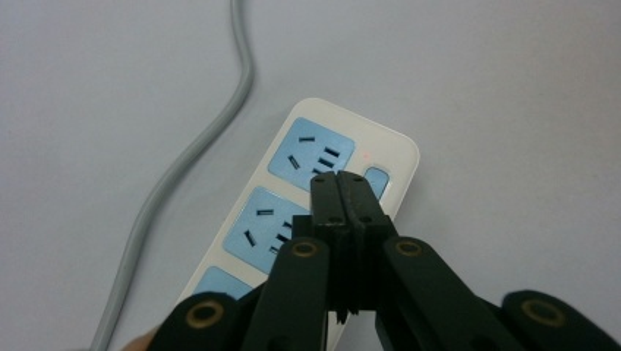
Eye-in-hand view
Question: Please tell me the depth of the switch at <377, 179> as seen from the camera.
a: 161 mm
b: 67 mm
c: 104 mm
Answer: a: 161 mm

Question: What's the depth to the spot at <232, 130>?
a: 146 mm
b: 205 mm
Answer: b: 205 mm

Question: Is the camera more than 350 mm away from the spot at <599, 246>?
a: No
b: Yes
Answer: a: No

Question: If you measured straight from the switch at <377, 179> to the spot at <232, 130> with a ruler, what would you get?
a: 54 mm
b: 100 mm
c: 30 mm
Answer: b: 100 mm

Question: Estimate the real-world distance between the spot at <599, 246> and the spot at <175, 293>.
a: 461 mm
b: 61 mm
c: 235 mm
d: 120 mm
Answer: c: 235 mm

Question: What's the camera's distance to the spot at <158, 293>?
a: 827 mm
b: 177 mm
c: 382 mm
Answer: b: 177 mm

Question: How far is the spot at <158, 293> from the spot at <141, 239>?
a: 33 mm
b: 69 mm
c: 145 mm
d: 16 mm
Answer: a: 33 mm

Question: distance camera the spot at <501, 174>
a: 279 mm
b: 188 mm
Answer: b: 188 mm

